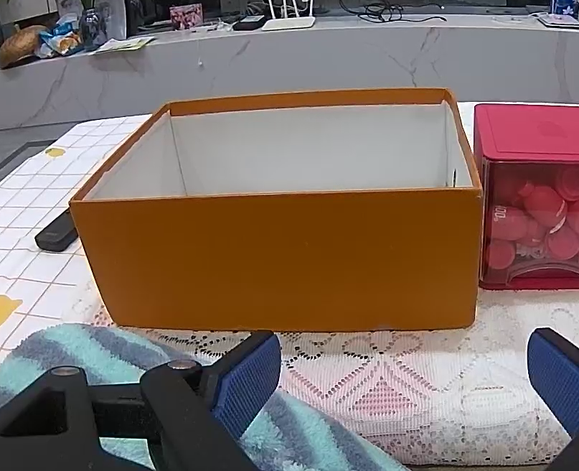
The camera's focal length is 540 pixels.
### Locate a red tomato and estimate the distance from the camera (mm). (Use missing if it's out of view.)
missing

### Point to any worktop. (Use missing if it's out of view.)
(473, 350)

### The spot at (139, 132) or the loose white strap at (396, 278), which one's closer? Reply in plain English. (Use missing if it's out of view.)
missing

### Compare the depth of the spot at (22, 81) and the red container at (550, 199). Which is farther? Reply in plain English. (Use missing if it's out of view.)
The spot at (22, 81) is further away.

### what depth is the spot at (288, 120) at
Roughly is fine. Reply in plain English.
I'd estimate 517 millimetres.

### Does the gap between the lens and the spot at (399, 148) exceed 1000 millimetres? Return a boolean.
False

